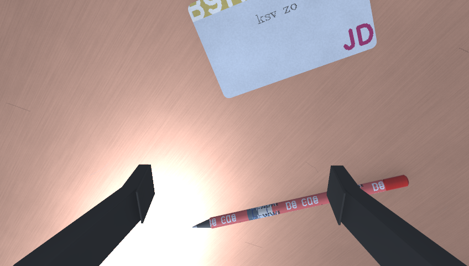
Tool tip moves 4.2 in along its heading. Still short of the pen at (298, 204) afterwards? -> no
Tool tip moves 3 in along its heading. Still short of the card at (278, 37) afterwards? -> no
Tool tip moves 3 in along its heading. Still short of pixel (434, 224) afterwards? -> no
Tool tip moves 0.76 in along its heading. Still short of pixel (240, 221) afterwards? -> yes
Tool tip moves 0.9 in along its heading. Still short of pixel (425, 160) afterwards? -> yes
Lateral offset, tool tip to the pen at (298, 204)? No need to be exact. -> The lateral shift required before the jaws line up with the pen at (298, 204) is 0.04 m right.
